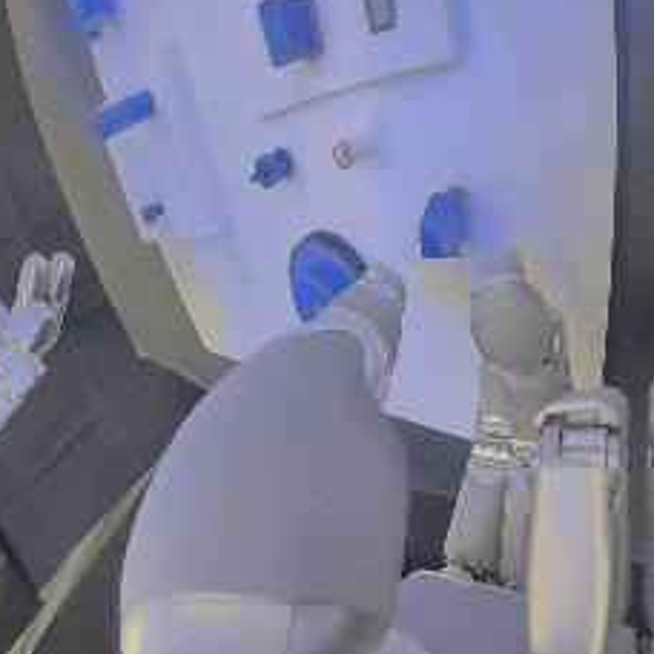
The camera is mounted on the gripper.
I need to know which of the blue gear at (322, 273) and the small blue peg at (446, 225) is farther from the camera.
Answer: the blue gear
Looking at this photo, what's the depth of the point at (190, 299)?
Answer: 39 cm
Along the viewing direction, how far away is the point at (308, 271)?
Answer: 21 cm
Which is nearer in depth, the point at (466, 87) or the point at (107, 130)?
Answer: the point at (466, 87)
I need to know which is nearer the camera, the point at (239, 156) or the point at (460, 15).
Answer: the point at (460, 15)
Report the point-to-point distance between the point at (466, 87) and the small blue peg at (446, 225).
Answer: 4 cm
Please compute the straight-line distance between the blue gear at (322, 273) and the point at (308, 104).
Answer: 7 cm
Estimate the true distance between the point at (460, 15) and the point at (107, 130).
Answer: 21 cm
